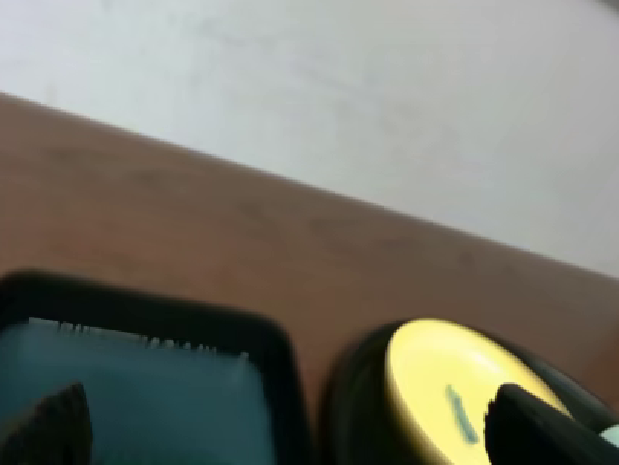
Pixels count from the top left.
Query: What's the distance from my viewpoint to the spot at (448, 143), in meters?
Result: 0.704 m.
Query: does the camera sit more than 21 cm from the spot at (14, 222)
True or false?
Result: True.
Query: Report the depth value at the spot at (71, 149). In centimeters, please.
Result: Roughly 47.6 cm.
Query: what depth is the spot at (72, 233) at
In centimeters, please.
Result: Roughly 38.1 cm from the viewpoint.
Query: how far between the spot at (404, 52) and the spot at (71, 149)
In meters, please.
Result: Somewhere around 0.399 m.
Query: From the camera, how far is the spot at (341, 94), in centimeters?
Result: I'd say 61.8 cm.
